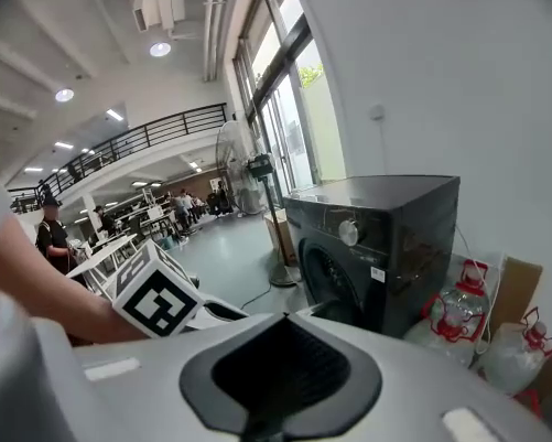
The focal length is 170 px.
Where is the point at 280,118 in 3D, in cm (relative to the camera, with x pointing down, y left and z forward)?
(-187.2, -6.2, 279.6)

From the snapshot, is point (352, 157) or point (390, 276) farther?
point (352, 157)

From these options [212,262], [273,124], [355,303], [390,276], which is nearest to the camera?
[390,276]

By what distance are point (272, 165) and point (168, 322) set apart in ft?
4.23

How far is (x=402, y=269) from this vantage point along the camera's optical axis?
315 millimetres

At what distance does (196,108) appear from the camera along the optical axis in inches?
167.19

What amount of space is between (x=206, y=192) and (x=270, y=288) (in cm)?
506.2

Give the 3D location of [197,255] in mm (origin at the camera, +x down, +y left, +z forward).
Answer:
(593, 1400, 2789)

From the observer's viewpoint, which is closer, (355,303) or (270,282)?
(355,303)

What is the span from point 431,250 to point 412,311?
0.20 metres

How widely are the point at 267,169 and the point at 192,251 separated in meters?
2.53

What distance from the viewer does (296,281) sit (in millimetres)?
1399

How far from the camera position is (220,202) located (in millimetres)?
5428

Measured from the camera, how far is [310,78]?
1.71m

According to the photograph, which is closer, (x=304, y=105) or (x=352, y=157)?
(x=352, y=157)

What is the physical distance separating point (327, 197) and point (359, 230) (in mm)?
191

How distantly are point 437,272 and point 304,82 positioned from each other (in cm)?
246.4

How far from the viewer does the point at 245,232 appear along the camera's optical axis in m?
3.31

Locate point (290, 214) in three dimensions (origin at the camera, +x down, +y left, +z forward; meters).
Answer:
(-0.031, -0.066, 0.767)

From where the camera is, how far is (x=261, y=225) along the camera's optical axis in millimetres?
3455

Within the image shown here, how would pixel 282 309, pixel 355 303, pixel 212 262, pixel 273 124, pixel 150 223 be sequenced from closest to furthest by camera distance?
pixel 355 303 < pixel 282 309 < pixel 212 262 < pixel 273 124 < pixel 150 223

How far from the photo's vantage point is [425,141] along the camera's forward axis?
0.66m

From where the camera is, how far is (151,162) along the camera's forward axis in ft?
13.63
